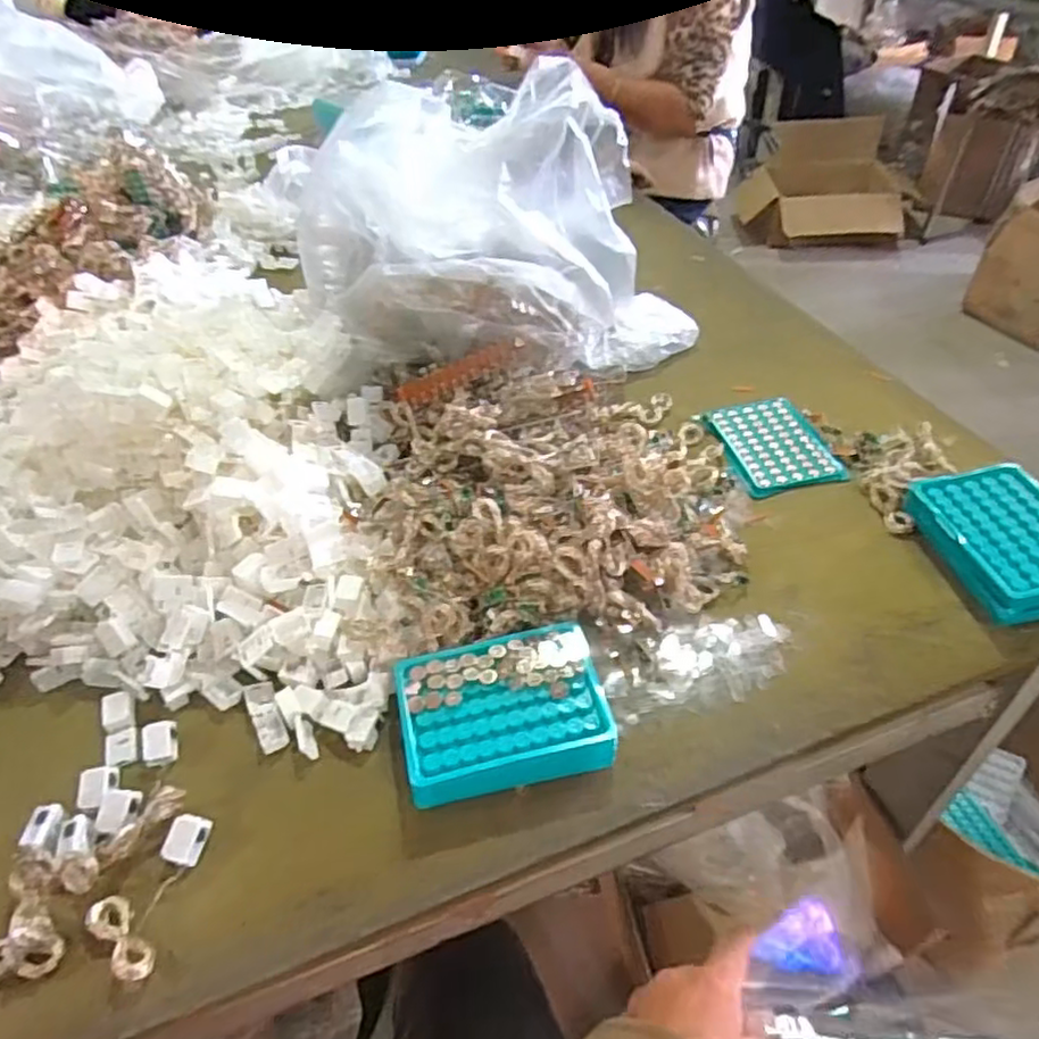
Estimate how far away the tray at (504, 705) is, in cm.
49.4
